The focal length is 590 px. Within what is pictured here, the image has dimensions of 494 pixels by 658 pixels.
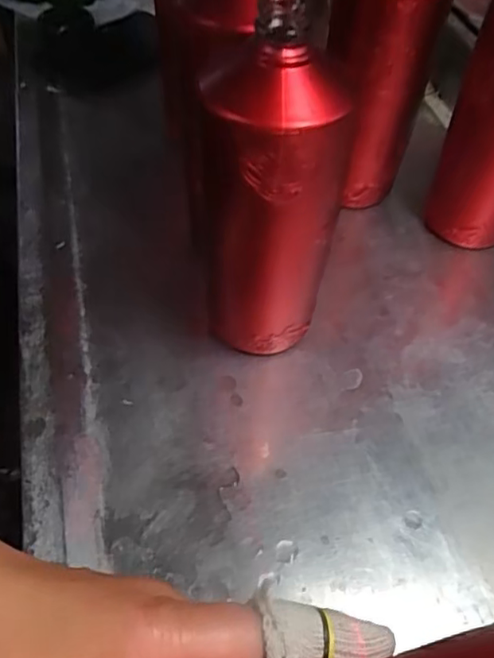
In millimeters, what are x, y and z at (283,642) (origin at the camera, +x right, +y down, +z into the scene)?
(12, 103, 188)

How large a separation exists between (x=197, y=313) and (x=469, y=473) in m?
0.217

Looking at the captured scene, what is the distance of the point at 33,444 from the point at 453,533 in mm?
256

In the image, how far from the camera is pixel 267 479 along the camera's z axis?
354mm

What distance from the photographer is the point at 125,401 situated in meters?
0.384

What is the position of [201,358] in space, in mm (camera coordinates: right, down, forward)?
(-32, 21, 412)

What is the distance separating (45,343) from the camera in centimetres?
40.7

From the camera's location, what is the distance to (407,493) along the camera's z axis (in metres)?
0.353

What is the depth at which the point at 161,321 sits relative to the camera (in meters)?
0.435

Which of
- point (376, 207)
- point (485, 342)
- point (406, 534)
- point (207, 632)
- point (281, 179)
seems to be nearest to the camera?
point (207, 632)

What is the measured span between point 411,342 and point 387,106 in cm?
18.8

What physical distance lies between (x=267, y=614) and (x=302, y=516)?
0.150 metres

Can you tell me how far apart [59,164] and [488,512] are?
1.547 ft

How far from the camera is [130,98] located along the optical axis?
2.128ft

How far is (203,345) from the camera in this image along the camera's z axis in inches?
16.60

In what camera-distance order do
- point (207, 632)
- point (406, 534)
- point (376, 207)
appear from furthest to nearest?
point (376, 207) > point (406, 534) > point (207, 632)

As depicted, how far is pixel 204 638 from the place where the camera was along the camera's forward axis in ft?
0.611

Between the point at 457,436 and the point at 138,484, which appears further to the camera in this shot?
the point at 457,436

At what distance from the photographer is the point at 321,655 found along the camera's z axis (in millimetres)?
195

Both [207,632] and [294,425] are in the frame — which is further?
[294,425]

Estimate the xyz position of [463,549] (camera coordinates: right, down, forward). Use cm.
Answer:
(12.6, 12.9, 33.3)

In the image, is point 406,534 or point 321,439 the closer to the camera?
point 406,534

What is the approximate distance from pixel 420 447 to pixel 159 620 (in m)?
0.240
